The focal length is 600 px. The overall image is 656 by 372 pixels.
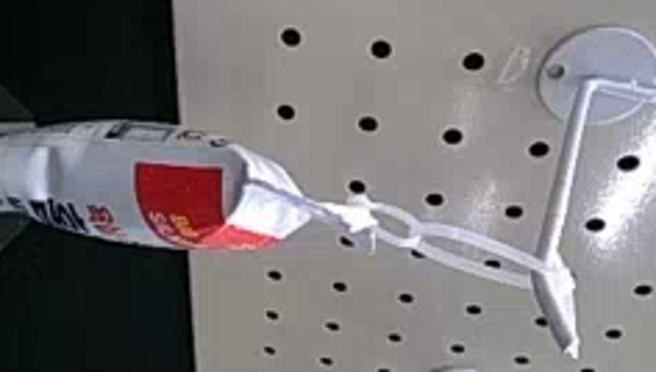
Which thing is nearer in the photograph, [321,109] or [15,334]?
[321,109]

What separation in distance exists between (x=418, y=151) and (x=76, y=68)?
0.135 metres

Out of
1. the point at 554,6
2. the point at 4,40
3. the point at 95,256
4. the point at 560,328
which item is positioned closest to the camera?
the point at 560,328

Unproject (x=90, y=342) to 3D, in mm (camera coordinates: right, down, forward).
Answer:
(-145, 96, 357)

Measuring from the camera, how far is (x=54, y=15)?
215 mm

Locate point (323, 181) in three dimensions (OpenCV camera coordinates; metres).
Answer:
(-0.002, -0.002, 0.230)

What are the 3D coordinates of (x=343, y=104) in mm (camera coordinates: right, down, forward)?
(5, -28, 207)

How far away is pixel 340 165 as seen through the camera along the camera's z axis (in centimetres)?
22.4

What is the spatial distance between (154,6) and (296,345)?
6.96 inches

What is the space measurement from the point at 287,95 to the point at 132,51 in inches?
2.51

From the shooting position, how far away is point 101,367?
0.376 m

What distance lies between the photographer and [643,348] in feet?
0.879

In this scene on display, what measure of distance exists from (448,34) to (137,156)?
0.109 meters

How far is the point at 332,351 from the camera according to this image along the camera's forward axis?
0.984ft

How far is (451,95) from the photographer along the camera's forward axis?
0.200 metres

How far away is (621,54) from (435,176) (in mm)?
71

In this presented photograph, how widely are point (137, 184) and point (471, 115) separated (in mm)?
123

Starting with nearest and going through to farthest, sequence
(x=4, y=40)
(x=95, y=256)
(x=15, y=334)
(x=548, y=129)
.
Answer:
(x=548, y=129)
(x=4, y=40)
(x=95, y=256)
(x=15, y=334)

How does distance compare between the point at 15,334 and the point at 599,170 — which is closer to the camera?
the point at 599,170

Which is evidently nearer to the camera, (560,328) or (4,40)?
(560,328)

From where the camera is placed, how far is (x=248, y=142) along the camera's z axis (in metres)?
0.223

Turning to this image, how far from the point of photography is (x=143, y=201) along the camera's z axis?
11.9 cm

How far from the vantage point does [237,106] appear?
0.213 meters
